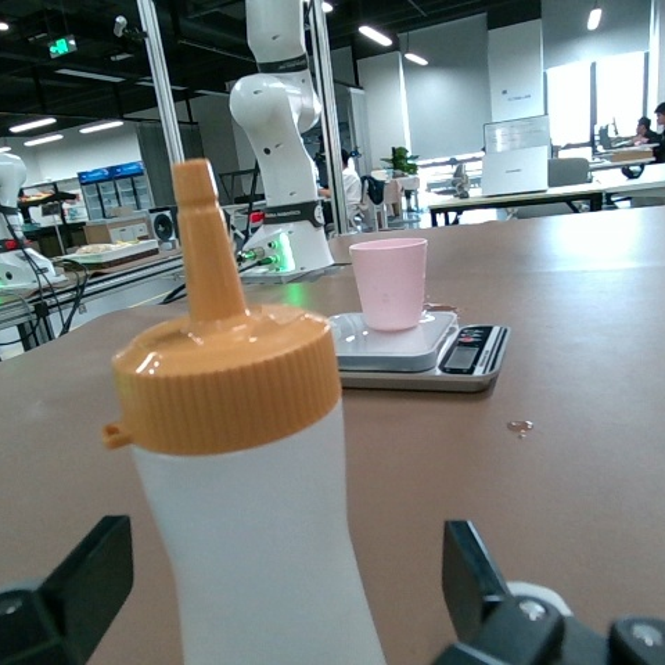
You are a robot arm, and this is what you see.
(1) From the wrist cam's point of view, where is the pink cup relative to the gripper's aim, horizontally and vertically?
[1] right by 7.2 centimetres; down by 8.3 centimetres
[2] left by 7.2 centimetres; down by 8.3 centimetres
[3] right by 7.2 centimetres; up by 8.3 centimetres
[4] left by 7.2 centimetres; up by 8.3 centimetres
Solution: 3
(2) From the wrist cam's point of view, where is the bottle at (230, 395) relative to the gripper's aim, horizontally and vertically?
[1] left by 0.8 centimetres; down by 5.5 centimetres
[2] left by 0.8 centimetres; up by 5.5 centimetres
Solution: 2
(3) how far till the fingertips are even with the pink cup
[1] 7.5 centimetres
[2] 34.6 centimetres
[3] 16.0 centimetres
[4] 74.5 centimetres
Solution: 2
(4) What distance is the bottle at (230, 395) from the camera at?
[1] 10.4 centimetres
[2] 16.4 centimetres
Solution: 1
